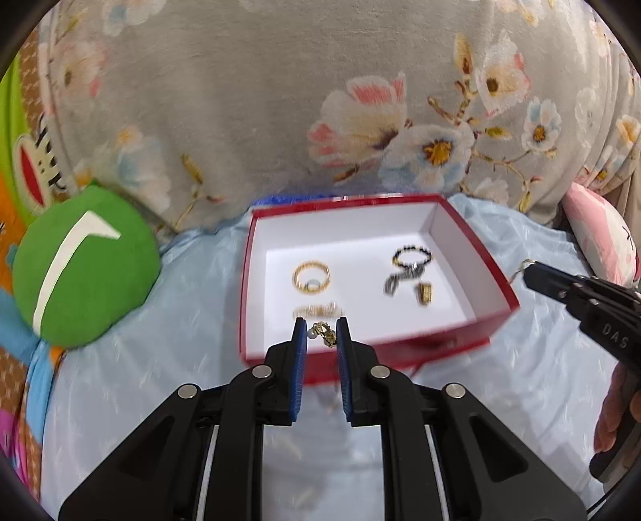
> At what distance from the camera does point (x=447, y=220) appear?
384 millimetres, roughly.
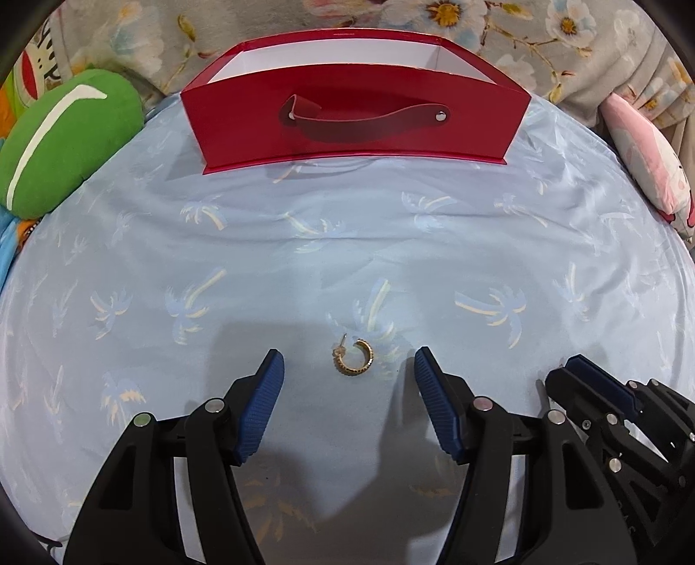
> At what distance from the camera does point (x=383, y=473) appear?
96 millimetres, roughly.
